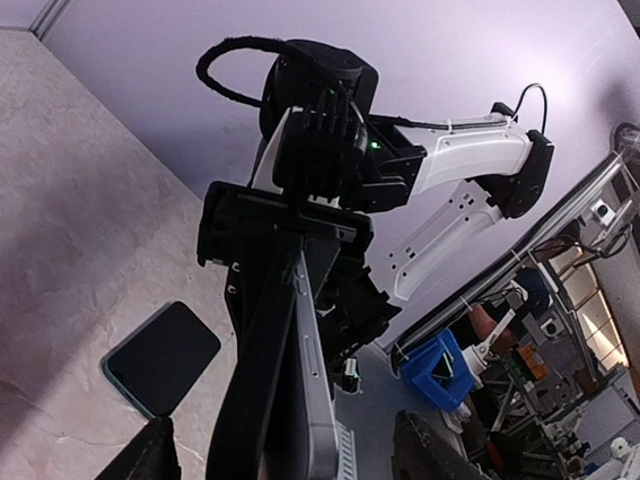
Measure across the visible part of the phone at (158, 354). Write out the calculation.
Actual span ~ 7.3 cm
Edge pixels: (135, 331), (190, 387)
Apparent span = sqrt((190 - 135)**2 + (387 - 331)**2) = 78 px
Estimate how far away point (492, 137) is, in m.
0.38
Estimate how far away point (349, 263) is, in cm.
24.1
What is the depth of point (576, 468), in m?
2.33
